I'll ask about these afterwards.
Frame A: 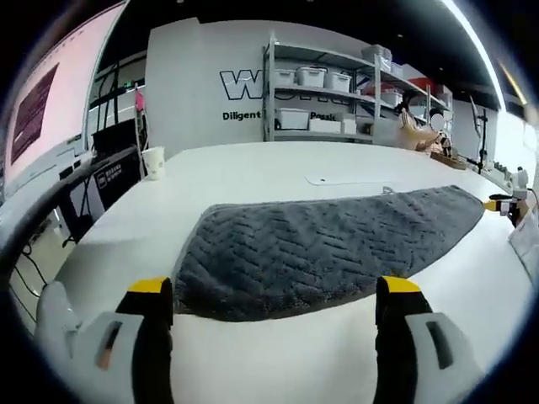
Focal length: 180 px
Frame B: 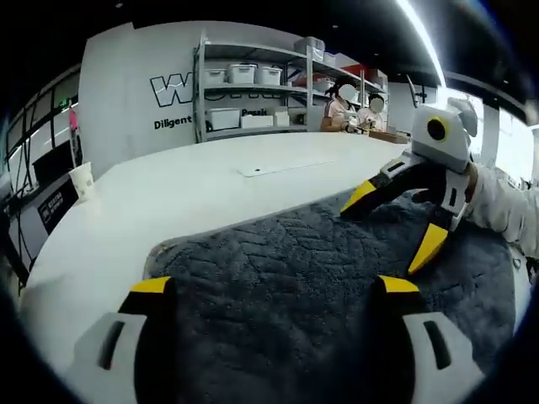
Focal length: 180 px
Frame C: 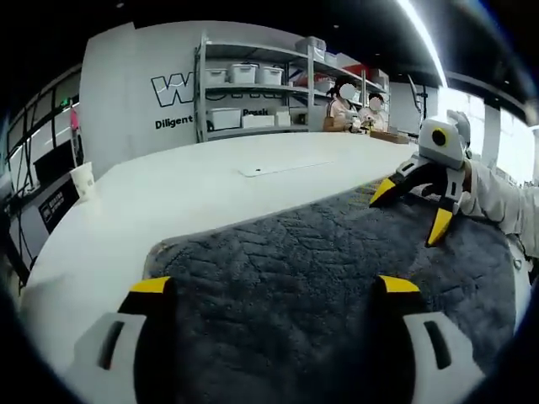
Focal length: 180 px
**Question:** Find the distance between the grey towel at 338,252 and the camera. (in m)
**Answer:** 0.138

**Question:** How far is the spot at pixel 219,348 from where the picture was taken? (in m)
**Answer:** 0.067

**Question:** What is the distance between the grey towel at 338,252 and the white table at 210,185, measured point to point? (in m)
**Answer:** 0.226

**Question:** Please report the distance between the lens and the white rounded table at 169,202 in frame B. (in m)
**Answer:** 0.231

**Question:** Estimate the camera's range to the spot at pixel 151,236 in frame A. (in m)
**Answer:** 0.202

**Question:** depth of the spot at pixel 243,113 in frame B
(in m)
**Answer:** 2.465

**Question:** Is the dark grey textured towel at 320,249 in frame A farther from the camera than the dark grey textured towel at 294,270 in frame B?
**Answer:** Yes.

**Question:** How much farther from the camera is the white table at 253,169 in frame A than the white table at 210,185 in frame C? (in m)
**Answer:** 0.179

